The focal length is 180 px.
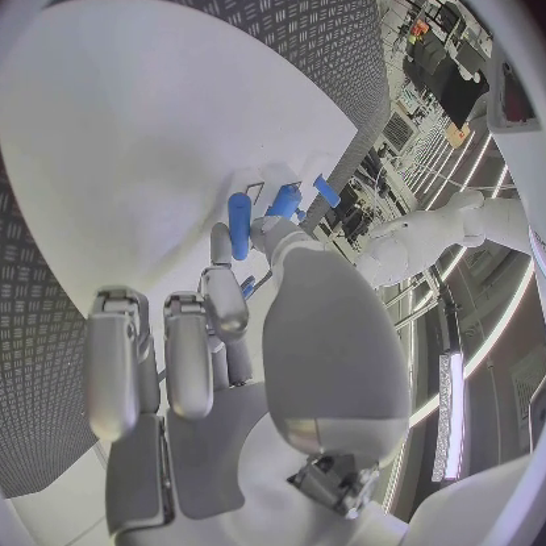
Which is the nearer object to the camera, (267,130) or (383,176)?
(267,130)

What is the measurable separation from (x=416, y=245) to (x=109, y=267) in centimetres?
48.7

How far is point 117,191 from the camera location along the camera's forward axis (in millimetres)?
55

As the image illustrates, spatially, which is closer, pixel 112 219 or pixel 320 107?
pixel 112 219

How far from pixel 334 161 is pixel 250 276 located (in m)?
0.243

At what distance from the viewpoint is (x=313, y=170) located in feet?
0.742

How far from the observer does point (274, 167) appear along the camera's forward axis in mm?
148

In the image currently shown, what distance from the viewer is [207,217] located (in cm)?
12.2

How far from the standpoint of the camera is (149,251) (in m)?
0.094

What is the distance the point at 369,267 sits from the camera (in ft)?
1.140

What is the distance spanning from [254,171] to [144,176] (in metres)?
0.085

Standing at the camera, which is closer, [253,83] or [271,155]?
[253,83]

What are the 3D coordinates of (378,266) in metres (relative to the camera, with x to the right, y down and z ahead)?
(0.227, -0.012, 0.348)

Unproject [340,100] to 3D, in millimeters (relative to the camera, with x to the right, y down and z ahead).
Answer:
(76, -150, 153)

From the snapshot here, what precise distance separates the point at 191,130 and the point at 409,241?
43.8cm

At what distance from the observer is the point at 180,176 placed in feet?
0.264

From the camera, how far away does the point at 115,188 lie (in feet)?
0.176

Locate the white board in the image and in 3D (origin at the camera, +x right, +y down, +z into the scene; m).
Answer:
(146,149), at (-0.052, -0.043, 0.056)
